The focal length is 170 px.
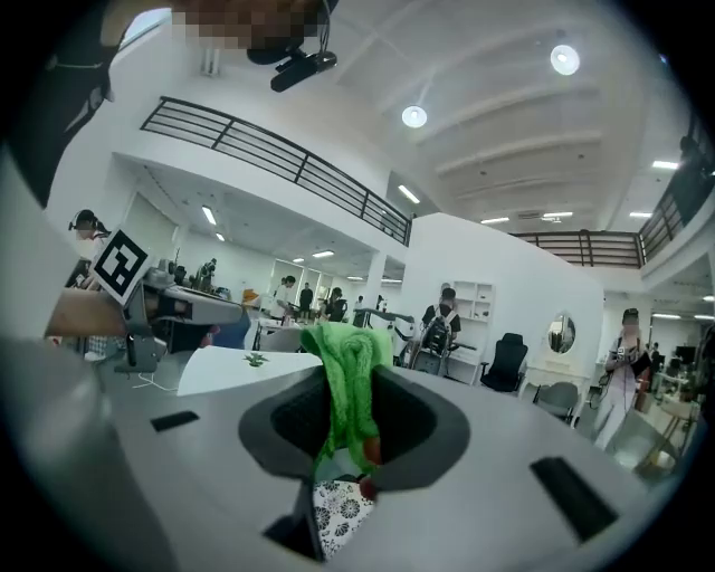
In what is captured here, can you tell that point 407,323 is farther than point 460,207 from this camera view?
No

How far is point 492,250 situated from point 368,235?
2.387m

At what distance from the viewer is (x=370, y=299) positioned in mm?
3526

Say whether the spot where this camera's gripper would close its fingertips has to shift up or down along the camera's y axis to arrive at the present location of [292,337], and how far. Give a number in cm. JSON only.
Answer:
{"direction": "down", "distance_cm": 47.8}

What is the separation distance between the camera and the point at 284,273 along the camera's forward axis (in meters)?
6.838

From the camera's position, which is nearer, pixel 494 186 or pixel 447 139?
pixel 447 139

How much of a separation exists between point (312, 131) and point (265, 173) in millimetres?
1582

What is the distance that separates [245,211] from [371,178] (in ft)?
9.796

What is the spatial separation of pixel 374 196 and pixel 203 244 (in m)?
6.387

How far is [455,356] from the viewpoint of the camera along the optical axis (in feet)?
7.424

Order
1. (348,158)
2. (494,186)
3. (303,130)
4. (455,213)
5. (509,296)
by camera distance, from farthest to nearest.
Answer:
(455,213)
(494,186)
(348,158)
(303,130)
(509,296)

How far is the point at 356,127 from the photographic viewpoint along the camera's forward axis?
3.197 metres

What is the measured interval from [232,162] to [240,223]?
2.405 metres

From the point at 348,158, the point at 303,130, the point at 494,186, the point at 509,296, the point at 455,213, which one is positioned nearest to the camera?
the point at 509,296

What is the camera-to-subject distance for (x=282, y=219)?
335.8 cm

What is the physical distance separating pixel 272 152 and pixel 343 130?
6.000ft

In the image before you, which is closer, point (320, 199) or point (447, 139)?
point (320, 199)

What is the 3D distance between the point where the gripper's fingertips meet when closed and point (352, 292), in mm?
6561

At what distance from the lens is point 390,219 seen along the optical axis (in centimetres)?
425.3

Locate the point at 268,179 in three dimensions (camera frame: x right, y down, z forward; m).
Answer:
(-1.368, -1.624, 2.198)

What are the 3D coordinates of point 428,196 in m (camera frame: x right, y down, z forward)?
(2.272, -2.792, 4.774)

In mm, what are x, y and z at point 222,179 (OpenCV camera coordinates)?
(-1945, -1520, 1829)

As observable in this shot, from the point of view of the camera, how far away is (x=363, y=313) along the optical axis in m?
2.913

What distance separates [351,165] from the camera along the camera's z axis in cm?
327.4

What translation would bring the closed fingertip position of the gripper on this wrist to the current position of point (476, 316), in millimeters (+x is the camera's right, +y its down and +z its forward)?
(2030, 505, 2374)

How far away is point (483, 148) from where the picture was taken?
338.1 centimetres

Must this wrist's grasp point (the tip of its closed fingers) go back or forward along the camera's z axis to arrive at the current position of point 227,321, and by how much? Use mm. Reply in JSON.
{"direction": "forward", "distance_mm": 73}
